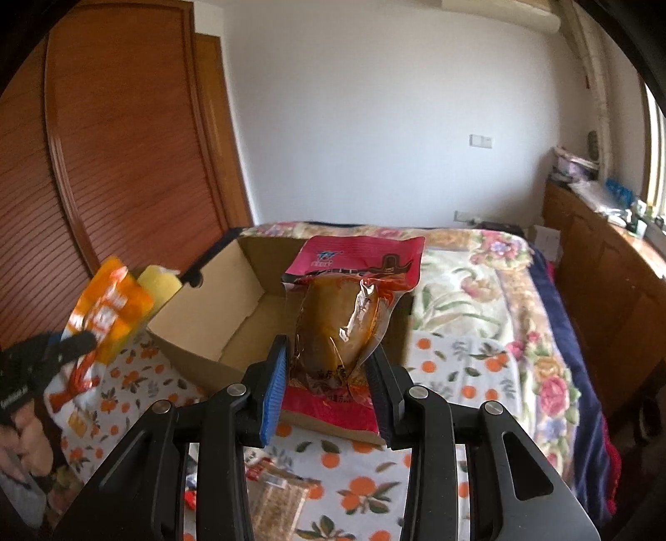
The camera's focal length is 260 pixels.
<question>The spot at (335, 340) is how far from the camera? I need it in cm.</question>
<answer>10.1 centimetres.</answer>
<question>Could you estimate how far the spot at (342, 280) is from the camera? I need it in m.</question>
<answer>0.113 metres.</answer>
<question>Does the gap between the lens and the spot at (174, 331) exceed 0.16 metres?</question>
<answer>Yes.</answer>
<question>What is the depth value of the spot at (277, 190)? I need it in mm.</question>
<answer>2145 millimetres.</answer>
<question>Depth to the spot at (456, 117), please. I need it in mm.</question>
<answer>1359 millimetres.</answer>
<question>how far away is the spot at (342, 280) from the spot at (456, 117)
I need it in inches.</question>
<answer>74.3 inches.</answer>
